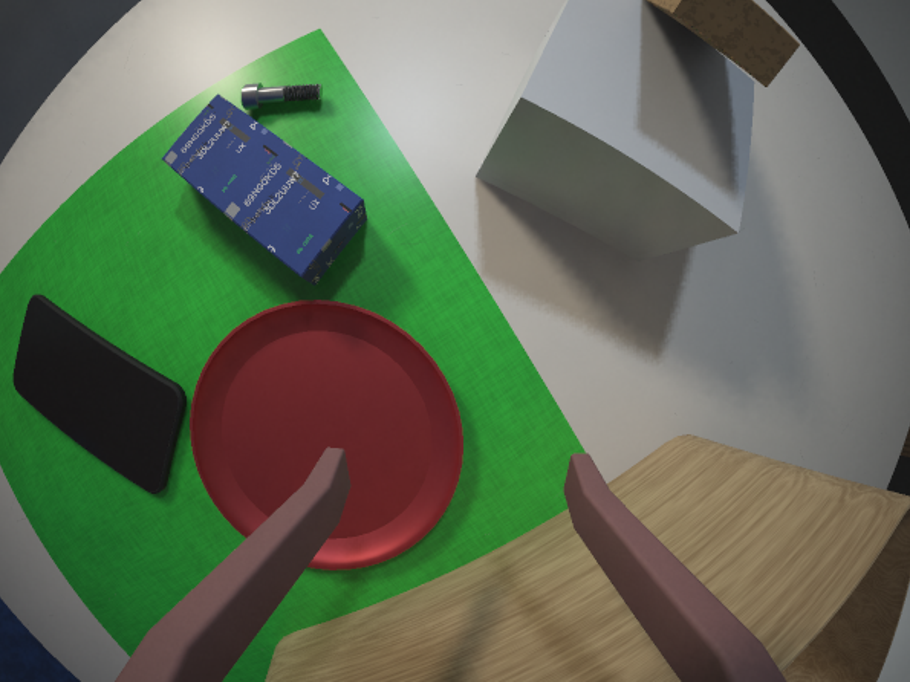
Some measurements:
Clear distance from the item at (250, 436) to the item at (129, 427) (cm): 1
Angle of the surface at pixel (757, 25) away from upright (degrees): 34
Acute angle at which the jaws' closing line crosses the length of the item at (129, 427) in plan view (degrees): 21
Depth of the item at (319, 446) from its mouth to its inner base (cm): 1
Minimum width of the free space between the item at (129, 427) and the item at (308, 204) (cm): 9
